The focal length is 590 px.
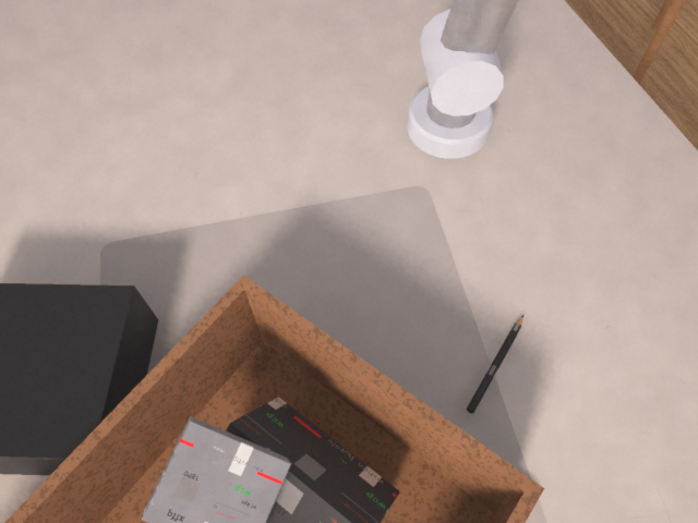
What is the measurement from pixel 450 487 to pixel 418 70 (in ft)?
1.825

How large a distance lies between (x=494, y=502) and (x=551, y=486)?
75 millimetres

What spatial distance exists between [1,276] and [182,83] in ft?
1.138

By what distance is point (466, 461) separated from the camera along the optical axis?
470mm

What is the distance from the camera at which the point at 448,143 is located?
71.6 centimetres

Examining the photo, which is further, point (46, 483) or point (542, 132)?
point (542, 132)

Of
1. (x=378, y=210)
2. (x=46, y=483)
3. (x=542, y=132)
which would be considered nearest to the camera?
(x=46, y=483)

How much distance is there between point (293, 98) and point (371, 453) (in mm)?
483

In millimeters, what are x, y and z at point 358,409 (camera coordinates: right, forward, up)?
(9, 573, -144)

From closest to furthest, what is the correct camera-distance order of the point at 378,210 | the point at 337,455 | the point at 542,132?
the point at 337,455
the point at 378,210
the point at 542,132

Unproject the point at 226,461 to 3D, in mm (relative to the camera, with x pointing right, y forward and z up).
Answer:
(-90, 430, -147)

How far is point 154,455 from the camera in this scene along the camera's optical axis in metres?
0.550

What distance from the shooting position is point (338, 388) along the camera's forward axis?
56.3 centimetres

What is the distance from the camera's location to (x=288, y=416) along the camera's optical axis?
522mm

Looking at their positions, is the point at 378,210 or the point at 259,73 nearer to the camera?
the point at 378,210

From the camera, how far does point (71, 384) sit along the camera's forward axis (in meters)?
0.518

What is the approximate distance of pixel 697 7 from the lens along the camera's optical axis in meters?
1.937

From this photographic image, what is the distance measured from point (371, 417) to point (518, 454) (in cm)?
14.5

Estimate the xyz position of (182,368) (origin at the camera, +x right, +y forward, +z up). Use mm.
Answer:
(-143, 503, -92)

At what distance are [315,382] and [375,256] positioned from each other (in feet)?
0.537

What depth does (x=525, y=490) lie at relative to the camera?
0.431 meters

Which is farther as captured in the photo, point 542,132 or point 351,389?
point 542,132

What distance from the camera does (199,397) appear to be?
1.845 feet
